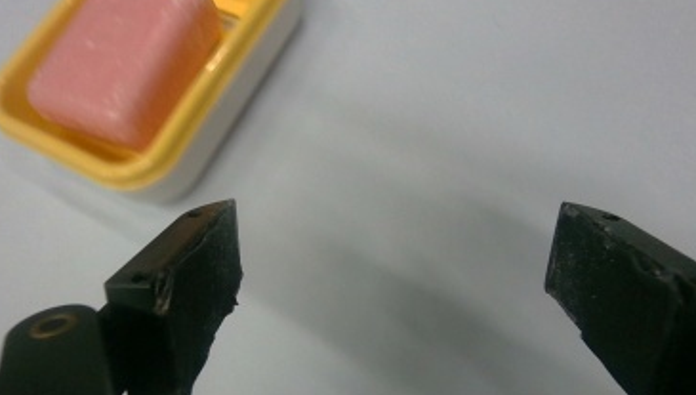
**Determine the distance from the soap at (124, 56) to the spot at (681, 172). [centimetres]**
23.6

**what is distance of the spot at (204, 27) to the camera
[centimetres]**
18.0

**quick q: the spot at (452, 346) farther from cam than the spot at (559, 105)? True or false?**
false

